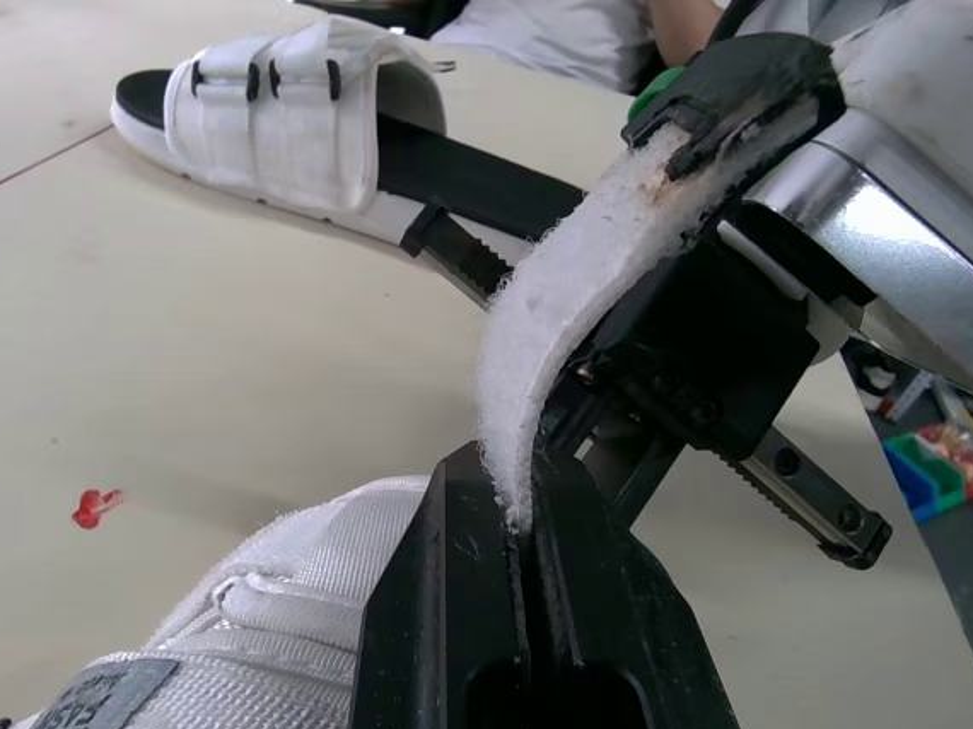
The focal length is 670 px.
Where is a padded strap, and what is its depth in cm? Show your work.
Position in the image: (268, 115)
Edges: (180, 156), (436, 89)
Apparent size = √((436 − 180)² + (156 − 89)²) = 265 px
Physical size ≈ 12.8 cm
Depth = focal length × physical size / apparent size = 670 × 12.8 / 265 = 32.4 cm
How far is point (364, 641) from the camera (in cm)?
6.5
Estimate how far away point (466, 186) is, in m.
0.31
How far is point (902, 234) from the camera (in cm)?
8.0
